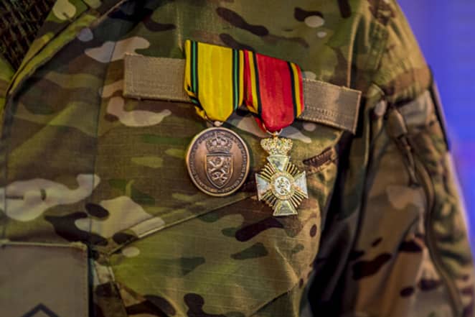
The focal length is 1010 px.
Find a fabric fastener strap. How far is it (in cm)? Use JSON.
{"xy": [173, 90], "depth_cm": 58.4}
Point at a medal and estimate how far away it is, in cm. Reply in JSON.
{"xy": [274, 117], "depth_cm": 59.4}
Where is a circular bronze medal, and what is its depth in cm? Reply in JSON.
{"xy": [217, 161], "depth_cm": 57.8}
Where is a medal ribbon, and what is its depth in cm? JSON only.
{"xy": [214, 79], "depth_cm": 58.7}
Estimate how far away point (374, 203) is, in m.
0.638
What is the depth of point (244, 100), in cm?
59.3
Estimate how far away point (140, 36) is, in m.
0.590
